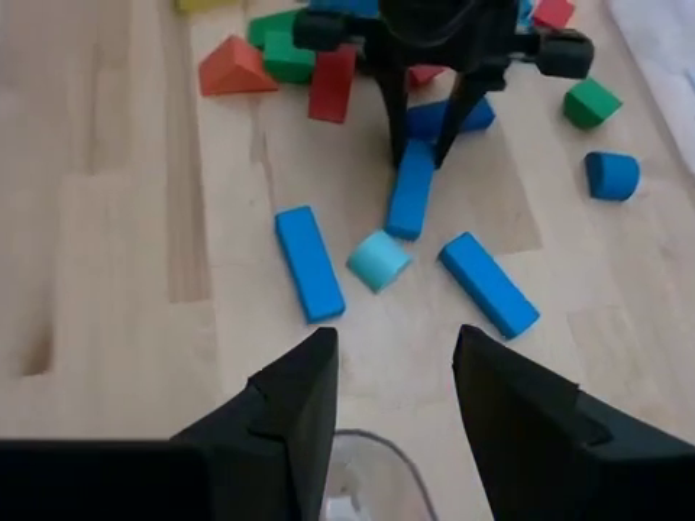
Does the blue block located at 504,304 lie on the left-hand or right-hand side of the gripper?
Right
Tell me whether the jaws would still fall short of the blue block located at 504,304 once pushed 7.7 cm along their axis. Reply YES or NO.
YES
